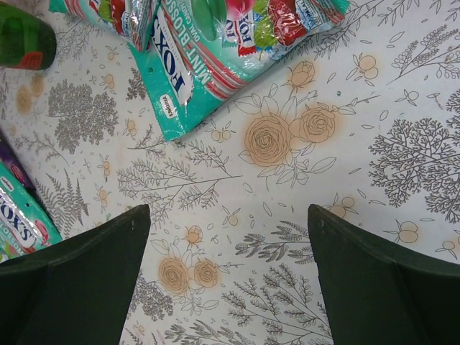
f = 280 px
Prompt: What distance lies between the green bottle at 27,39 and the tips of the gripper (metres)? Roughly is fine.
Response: 0.33

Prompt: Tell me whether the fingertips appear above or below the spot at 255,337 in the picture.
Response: above

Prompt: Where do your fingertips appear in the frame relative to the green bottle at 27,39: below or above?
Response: below

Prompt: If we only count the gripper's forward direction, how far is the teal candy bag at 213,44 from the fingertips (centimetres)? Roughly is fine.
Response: 13

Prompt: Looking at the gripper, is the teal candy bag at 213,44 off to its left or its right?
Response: left

